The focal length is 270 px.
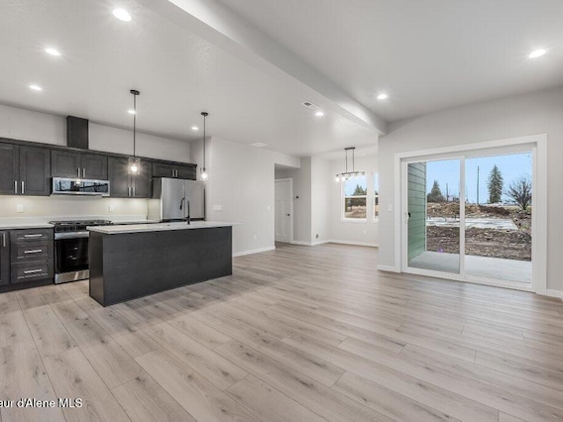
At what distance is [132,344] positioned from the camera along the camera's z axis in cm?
246

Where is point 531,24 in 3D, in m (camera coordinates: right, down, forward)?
(2.26, -1.68, 2.29)

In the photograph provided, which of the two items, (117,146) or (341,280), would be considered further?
(117,146)

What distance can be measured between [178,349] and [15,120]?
4864 mm

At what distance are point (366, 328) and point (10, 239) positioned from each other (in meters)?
5.02

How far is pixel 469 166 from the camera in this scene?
4271 millimetres

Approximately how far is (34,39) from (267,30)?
2279 mm

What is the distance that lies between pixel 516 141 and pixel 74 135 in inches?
283

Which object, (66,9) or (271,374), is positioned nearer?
(271,374)

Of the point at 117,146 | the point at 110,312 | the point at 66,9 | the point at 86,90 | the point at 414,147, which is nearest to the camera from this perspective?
the point at 66,9

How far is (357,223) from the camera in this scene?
8.69 m

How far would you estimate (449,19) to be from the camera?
2271 mm

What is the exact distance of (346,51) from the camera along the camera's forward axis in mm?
2814

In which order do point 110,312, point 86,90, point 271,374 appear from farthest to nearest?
point 86,90 > point 110,312 > point 271,374

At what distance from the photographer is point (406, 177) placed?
16.1ft

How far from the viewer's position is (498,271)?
445cm

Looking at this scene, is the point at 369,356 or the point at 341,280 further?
the point at 341,280

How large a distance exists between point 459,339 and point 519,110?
3452 mm

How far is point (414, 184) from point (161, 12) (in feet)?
15.1

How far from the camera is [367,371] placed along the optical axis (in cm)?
196

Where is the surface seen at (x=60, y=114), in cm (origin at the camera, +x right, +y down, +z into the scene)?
(-381, -168, 488)

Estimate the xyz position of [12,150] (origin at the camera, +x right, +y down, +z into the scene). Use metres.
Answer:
(-4.10, -0.93, 4.34)

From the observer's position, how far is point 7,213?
4547mm
